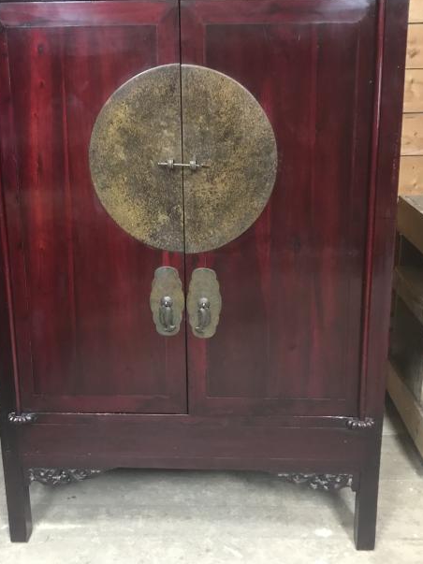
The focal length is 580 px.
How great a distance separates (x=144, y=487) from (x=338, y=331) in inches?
35.7

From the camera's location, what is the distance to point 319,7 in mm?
1373

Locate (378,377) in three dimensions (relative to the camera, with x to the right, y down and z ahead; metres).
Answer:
(0.46, 0.26, 1.62)

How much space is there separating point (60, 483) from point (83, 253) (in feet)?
2.35

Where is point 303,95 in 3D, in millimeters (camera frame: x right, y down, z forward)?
(230, -466, 1430)

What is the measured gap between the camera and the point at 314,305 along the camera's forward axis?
159cm

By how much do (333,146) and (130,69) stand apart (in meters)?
0.55

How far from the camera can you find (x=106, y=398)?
1.68 metres

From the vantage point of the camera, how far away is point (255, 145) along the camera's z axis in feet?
4.77

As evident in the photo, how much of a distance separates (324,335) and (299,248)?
0.85 feet

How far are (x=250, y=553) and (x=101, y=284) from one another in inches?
35.3

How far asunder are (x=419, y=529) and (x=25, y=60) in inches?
69.7

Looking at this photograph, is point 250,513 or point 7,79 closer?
point 7,79

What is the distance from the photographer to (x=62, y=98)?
1.45 m

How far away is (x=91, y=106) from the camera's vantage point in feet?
4.76

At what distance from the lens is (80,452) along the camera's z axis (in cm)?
172

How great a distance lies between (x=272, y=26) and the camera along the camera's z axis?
54.6 inches

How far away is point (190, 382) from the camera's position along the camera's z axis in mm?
1655

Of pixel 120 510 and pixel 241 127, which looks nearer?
pixel 241 127

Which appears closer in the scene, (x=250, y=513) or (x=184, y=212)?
(x=184, y=212)

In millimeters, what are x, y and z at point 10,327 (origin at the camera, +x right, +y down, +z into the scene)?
(-566, 129, 1614)
